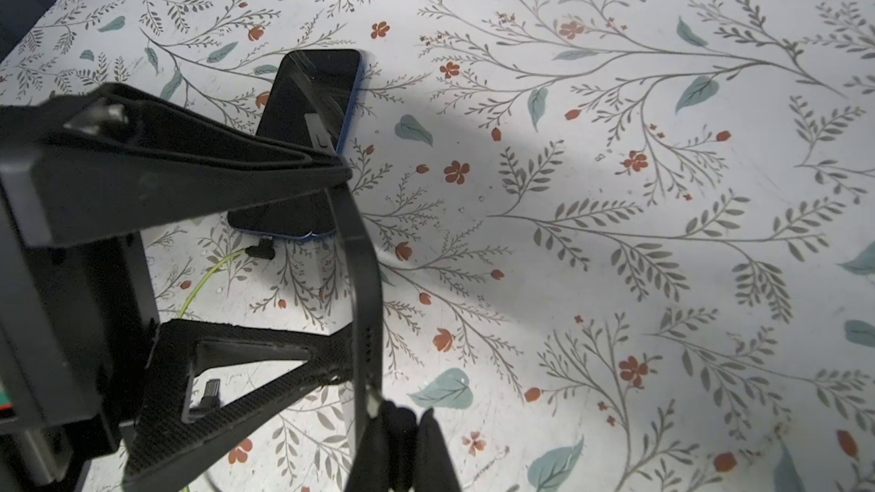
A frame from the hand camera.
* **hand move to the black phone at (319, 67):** Left 70 millimetres, up 44 millimetres and forward 260 millimetres.
